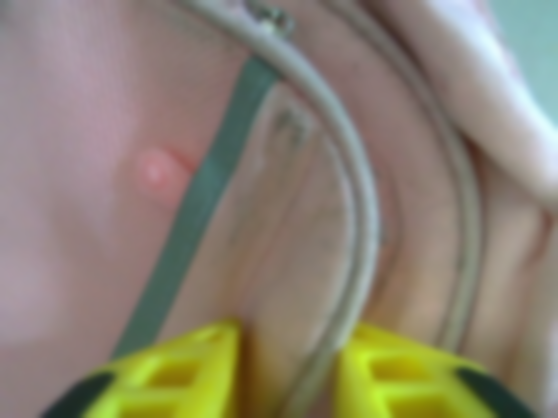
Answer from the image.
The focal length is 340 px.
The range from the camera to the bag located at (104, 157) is 4 inches.
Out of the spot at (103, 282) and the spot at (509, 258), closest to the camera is the spot at (509, 258).
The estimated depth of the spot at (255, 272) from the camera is 3 inches.
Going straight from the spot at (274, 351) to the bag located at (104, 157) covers 3 inches.
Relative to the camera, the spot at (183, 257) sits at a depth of 4 inches.
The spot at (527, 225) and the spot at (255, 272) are 3 inches apart.
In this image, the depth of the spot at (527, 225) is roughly 3 inches.
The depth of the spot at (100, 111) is 4 inches.
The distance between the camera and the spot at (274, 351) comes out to 3 inches.
